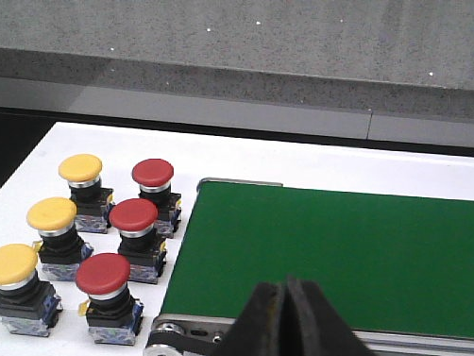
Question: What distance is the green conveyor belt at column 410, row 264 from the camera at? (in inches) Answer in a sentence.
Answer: From where the picture was taken, the green conveyor belt at column 410, row 264 is about 14.4 in away.

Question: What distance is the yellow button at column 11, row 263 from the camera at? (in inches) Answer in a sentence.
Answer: From where the picture was taken, the yellow button at column 11, row 263 is about 13.4 in away.

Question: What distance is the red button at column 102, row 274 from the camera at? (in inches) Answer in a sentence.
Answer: From where the picture was taken, the red button at column 102, row 274 is about 13.3 in away.

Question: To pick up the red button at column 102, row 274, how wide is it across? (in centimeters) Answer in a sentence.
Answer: The physical width of the red button at column 102, row 274 comes out to 3.7 cm.

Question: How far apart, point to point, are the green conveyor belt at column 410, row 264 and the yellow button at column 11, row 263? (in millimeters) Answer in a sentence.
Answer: Measured in 3D, the distance from the green conveyor belt at column 410, row 264 to the yellow button at column 11, row 263 is 298 mm.

